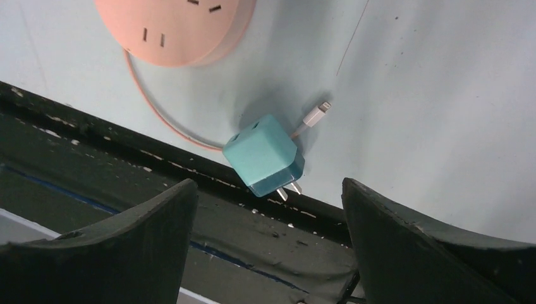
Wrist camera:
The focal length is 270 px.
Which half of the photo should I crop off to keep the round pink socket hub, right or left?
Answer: right
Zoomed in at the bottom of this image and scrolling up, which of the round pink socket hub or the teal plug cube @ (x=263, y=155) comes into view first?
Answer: the teal plug cube
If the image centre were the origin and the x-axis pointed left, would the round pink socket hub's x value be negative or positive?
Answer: positive
